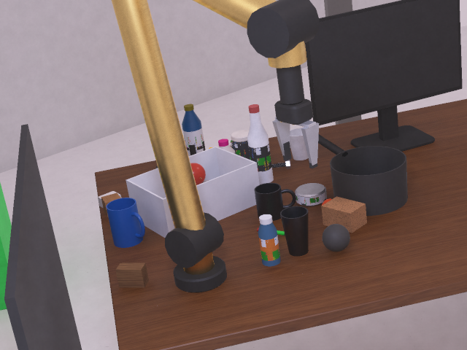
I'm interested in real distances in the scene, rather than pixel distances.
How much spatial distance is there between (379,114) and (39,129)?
3353 millimetres

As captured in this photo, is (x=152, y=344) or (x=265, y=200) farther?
(x=265, y=200)

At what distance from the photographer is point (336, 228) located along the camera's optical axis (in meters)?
2.034

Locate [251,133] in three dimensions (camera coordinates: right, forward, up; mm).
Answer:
(51, 2447, 117)

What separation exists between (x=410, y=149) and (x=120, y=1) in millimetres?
1150

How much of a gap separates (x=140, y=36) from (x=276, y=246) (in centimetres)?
59.1

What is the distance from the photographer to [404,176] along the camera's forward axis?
2.222 m

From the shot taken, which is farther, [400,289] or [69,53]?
[69,53]

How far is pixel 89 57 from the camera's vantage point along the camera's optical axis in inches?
220.55

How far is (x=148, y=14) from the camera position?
5.931ft

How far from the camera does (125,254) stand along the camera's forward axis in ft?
7.222

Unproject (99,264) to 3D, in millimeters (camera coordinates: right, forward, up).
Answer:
(-639, 4099, -427)

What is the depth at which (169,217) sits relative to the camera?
2.215 meters

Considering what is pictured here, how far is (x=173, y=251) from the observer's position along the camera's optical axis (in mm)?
1966

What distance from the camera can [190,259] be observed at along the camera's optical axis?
193.9 cm

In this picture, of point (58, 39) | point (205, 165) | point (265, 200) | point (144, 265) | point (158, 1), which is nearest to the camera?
point (144, 265)

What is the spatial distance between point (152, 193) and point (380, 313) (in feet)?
4.873
